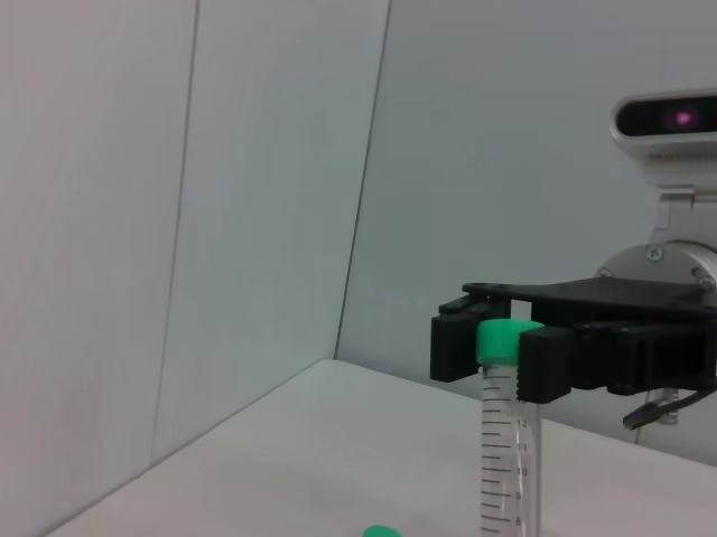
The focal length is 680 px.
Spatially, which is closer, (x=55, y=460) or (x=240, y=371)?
(x=55, y=460)

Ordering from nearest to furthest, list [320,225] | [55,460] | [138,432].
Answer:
[55,460] → [138,432] → [320,225]

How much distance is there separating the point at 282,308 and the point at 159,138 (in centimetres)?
30.0

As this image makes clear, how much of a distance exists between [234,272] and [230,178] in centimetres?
9.2

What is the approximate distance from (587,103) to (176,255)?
515 millimetres

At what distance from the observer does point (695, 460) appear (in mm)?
810

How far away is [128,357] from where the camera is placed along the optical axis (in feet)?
1.67

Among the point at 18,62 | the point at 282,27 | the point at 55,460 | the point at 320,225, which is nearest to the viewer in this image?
the point at 18,62

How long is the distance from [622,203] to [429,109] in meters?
0.26

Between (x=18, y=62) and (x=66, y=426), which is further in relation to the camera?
(x=66, y=426)

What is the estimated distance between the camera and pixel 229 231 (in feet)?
1.98

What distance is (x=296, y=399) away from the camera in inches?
30.07

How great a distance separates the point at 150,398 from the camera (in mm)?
549

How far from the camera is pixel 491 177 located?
0.84 metres

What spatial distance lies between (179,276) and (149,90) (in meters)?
0.15

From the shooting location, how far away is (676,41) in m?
0.76

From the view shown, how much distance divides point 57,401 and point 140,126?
0.625 feet

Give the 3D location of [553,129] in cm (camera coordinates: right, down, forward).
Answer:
(23.9, -16.8, 80.9)

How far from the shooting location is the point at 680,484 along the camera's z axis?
72.6 cm

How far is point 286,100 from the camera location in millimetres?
654

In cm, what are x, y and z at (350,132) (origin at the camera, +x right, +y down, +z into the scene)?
(-0.1, -16.7, 81.9)

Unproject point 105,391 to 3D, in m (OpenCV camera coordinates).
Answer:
(-0.176, 0.086, 0.494)

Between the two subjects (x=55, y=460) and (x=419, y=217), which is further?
(x=419, y=217)
